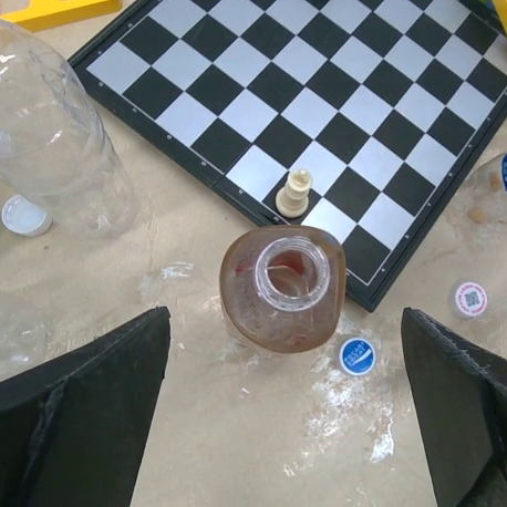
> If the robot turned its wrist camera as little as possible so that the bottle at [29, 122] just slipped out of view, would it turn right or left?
right
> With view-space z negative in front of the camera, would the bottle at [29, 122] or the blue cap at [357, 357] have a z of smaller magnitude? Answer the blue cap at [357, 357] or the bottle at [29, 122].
the bottle
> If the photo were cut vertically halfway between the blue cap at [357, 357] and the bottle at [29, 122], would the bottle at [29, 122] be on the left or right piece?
left
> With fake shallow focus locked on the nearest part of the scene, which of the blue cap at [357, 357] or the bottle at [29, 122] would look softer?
the blue cap
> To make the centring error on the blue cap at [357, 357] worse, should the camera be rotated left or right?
left
